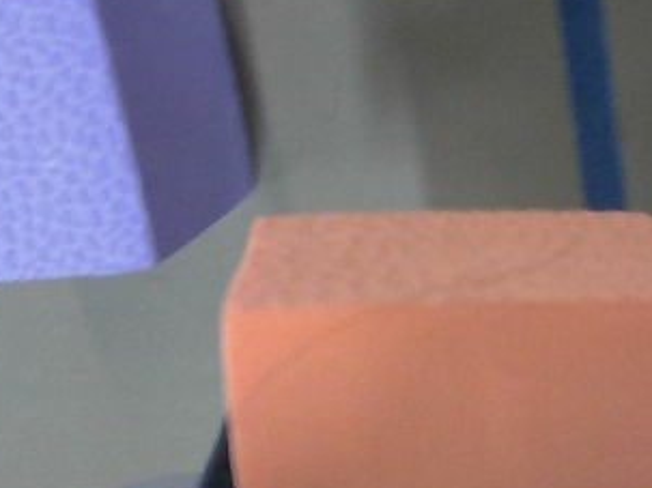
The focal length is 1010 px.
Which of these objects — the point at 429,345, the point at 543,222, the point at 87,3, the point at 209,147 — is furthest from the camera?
the point at 209,147

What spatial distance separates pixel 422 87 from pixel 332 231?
0.338 ft

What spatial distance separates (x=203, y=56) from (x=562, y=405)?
0.147 m

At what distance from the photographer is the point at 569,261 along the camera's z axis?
115mm

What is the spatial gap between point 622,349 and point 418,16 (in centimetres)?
14.8

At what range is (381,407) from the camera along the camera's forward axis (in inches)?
3.84

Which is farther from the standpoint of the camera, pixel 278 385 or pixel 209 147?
pixel 209 147

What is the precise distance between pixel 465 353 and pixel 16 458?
22.6 centimetres

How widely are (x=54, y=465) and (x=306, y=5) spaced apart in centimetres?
14.8

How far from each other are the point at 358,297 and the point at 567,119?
14.5cm

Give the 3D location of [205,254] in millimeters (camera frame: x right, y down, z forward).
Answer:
(-31, 3, 261)

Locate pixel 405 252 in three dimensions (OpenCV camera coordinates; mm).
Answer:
(10, 1, 122)

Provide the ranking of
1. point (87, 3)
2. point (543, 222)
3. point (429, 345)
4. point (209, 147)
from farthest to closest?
point (209, 147) > point (87, 3) > point (543, 222) > point (429, 345)

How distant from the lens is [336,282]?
0.106 metres

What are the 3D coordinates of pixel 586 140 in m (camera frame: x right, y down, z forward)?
(0.061, -0.024, 0.230)

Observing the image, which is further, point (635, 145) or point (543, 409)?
point (635, 145)

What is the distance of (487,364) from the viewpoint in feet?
0.315

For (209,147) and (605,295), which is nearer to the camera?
(605,295)

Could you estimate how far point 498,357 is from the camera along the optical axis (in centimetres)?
9.6

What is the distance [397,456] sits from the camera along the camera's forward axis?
99 mm

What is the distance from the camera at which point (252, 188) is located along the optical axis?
24.8 centimetres

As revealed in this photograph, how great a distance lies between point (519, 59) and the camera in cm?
22.7

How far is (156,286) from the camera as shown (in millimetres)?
267
